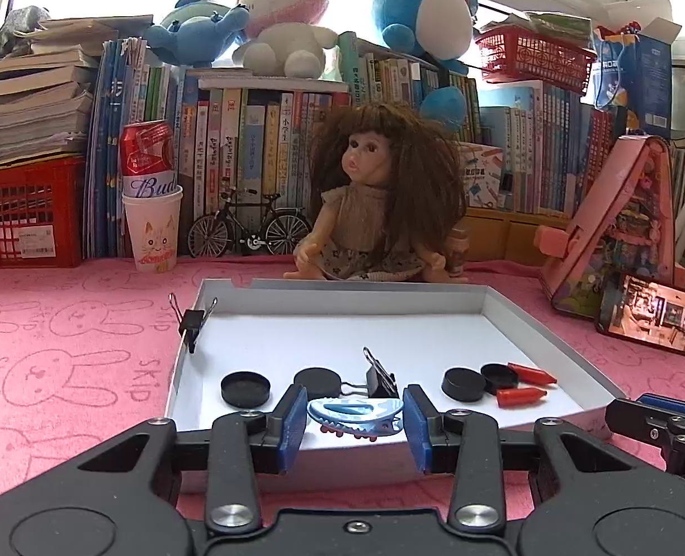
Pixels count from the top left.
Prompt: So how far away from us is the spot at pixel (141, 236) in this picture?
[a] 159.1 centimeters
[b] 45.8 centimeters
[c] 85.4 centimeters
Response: [b] 45.8 centimeters

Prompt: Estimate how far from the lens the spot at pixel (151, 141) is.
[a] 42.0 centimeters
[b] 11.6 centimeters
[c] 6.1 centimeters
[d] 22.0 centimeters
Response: [a] 42.0 centimeters

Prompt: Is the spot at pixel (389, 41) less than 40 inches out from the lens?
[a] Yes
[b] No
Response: [a] Yes

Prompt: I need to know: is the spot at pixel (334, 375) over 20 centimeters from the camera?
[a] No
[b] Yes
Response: [b] Yes

